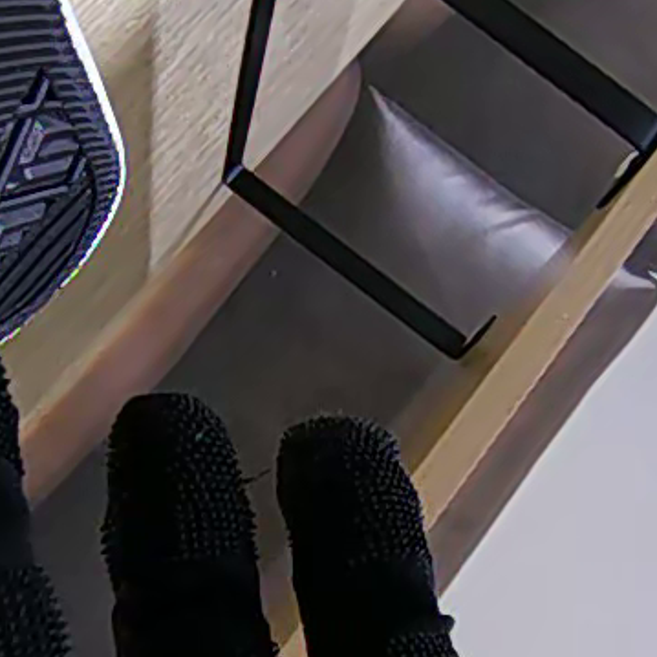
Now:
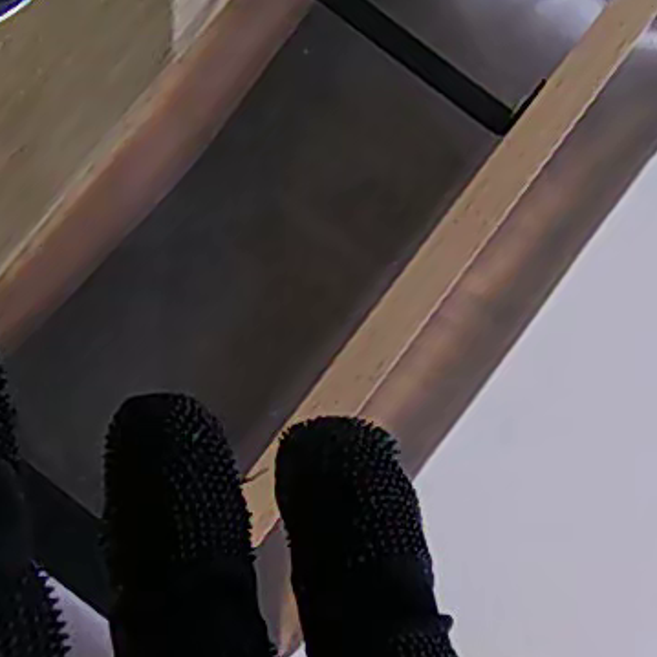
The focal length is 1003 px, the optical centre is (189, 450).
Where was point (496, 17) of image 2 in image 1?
[451, 245]
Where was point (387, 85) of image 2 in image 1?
[348, 307]
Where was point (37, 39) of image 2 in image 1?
hidden
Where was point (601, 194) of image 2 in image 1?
[549, 414]
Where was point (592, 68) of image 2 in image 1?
[533, 358]
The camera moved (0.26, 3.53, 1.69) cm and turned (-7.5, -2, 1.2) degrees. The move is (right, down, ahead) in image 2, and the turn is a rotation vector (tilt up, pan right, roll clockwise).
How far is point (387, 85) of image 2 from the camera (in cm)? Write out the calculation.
In image 1: (348, 307)
Lens distortion: small
With the camera's turn undone = (348, 307) rotated by (7.5, 2, -1.2) degrees = (385, 165)
Parallax in y = 165 − 85 = 80 px
Pixels from centre = 165 − 450 = -285 px
Depth = (focal length × move down − pixels from centre × move ahead) ÷ parallax = (1003 × 3.53 − (-285) × 1.69) ÷ 80 = (3540.59 − (-481.65)) ÷ 80 = 4022.24 ÷ 80 = 50.3 cm
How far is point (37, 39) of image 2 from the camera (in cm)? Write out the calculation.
In image 1: hidden, so can't triangulate
Depth ≈ 35.9 cm
